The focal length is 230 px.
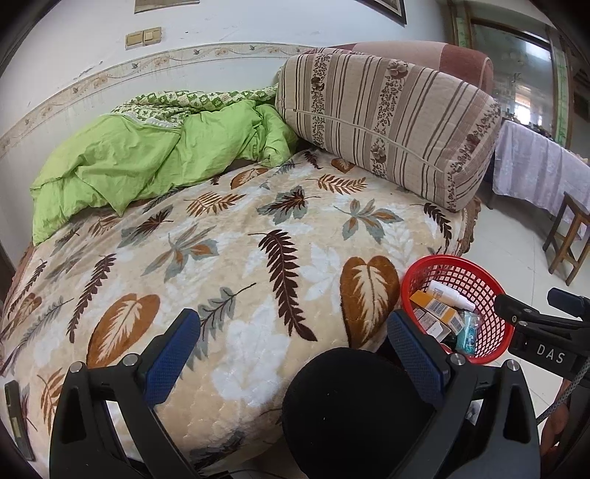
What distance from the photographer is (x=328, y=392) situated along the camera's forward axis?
0.15 m

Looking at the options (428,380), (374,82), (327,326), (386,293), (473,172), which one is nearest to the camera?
(428,380)

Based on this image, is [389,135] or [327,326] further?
[389,135]

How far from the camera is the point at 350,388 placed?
0.15 meters

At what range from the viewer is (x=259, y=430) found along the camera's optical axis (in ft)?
0.63

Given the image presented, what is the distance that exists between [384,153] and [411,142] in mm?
106

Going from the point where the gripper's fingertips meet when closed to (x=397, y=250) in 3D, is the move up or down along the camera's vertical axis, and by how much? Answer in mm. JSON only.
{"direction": "up", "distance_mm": 26}

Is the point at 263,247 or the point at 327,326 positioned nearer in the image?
the point at 327,326

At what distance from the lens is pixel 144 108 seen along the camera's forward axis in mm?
618

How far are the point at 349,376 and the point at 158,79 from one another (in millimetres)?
1173

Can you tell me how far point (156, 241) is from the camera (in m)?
0.42

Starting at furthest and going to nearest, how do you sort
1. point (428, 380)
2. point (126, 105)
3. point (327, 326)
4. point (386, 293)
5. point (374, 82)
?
point (126, 105) > point (374, 82) > point (386, 293) > point (327, 326) > point (428, 380)

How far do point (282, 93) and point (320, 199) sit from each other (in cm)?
51.3

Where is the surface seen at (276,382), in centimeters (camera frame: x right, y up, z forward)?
(-2.1, -15.4, 22.1)

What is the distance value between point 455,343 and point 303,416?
0.29 m

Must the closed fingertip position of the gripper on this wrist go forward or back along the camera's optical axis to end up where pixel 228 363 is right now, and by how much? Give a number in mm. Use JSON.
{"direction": "forward", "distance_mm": 96}

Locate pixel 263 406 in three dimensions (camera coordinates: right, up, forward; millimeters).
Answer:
(-34, -177, 203)

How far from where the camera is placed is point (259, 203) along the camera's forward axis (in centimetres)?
52.0

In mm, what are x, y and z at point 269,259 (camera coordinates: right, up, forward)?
(-40, -22, 363)

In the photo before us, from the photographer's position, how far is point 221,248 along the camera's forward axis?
1.304ft

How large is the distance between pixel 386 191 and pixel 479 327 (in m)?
0.41

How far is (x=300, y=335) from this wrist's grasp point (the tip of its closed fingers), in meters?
0.15

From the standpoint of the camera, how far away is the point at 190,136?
66.9cm

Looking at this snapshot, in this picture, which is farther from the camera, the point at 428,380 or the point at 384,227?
the point at 384,227

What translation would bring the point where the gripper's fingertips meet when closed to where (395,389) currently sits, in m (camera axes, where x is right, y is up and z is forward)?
(0.081, -0.081, 0.011)

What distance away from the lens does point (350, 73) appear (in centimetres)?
50.7

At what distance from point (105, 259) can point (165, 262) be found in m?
0.18
